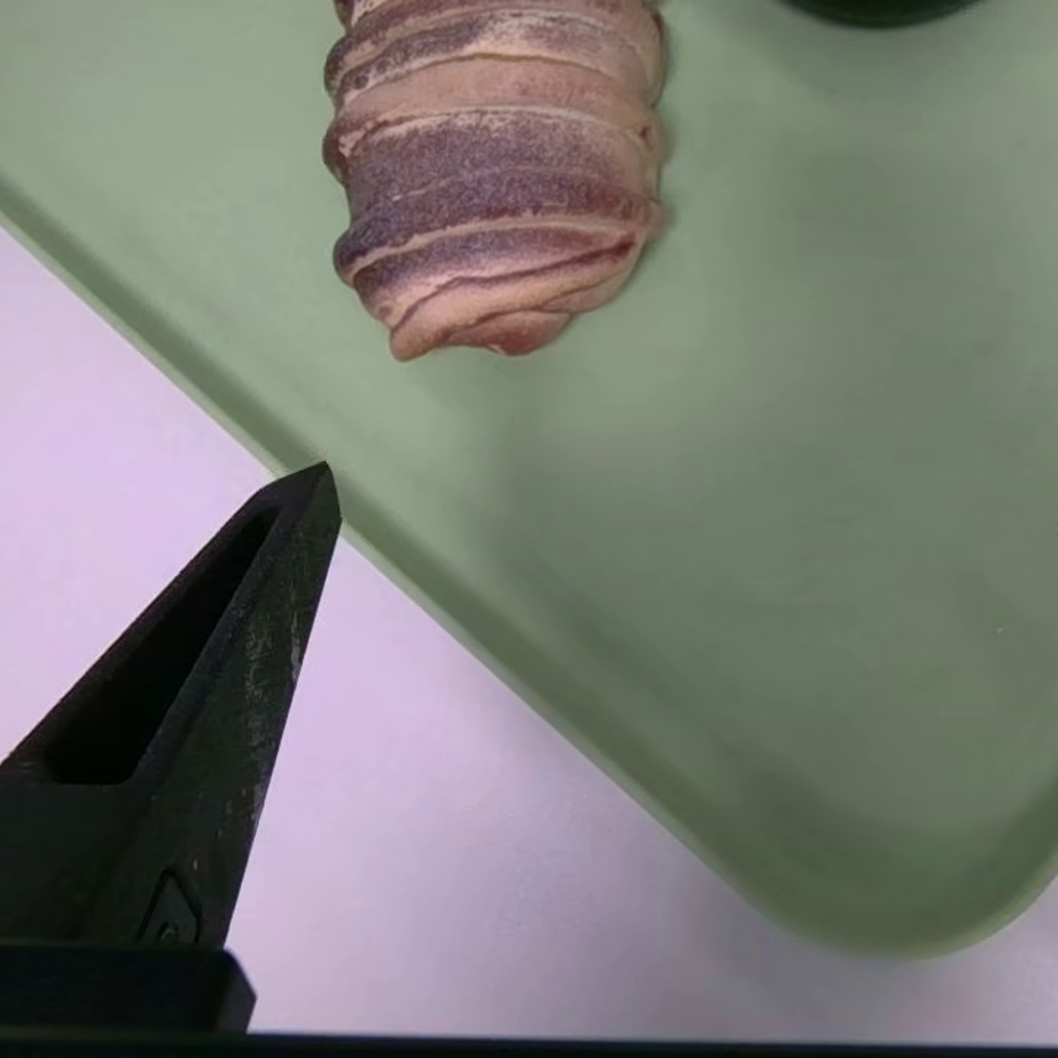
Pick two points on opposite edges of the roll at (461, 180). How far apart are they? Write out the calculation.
True span ≈ 6.5 cm
Edge pixels: (337, 180), (661, 180)
Span in pixels = 661 − 337 = 324 px
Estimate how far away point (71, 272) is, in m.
0.240
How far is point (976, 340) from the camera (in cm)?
18.9
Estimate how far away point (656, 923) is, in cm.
18.9
